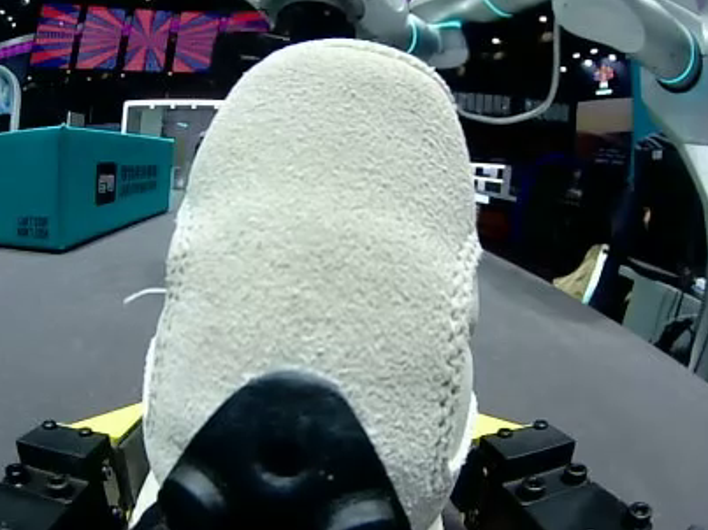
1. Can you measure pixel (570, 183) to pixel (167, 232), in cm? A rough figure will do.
~470 centimeters
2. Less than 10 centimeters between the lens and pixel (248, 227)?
Yes.
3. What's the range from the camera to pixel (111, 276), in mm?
Somewhere near 280 millimeters.
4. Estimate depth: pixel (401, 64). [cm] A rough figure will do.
The depth is 8 centimeters.
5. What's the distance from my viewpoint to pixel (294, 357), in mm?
Its depth is about 61 millimeters.
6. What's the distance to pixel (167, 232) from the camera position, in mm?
I'd estimate 479 millimeters.
